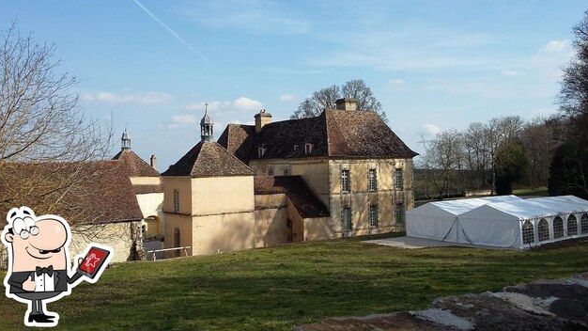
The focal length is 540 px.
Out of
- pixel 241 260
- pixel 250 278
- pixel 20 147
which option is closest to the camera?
pixel 20 147

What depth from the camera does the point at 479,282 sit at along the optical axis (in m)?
13.7

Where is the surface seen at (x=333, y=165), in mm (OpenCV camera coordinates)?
(2510, -30, 33831)

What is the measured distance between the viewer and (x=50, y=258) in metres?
6.67

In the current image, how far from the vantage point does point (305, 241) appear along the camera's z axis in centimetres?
3169

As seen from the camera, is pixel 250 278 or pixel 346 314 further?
pixel 250 278

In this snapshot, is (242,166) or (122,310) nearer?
(122,310)

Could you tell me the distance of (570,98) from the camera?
33.3 meters

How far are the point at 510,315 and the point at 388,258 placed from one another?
9.94m

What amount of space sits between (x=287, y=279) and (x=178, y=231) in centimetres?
1597

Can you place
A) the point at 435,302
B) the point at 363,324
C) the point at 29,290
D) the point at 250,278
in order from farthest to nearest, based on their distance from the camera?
the point at 250,278
the point at 435,302
the point at 363,324
the point at 29,290

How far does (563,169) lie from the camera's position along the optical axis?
39989 millimetres

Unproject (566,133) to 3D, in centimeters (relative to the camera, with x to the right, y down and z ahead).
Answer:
(1834, -218, 3609)

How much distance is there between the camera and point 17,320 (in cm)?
1084

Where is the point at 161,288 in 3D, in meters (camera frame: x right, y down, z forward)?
(-3.56, 3.28, 14.44)

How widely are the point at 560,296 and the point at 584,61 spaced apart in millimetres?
25619

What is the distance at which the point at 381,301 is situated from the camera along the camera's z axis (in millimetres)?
11587

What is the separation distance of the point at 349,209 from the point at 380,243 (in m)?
8.43

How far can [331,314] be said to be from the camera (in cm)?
1029

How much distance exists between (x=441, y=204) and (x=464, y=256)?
704 cm

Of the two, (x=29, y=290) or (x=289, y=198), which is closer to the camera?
(x=29, y=290)

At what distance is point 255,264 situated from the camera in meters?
19.2

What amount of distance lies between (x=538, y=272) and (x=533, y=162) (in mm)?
51122
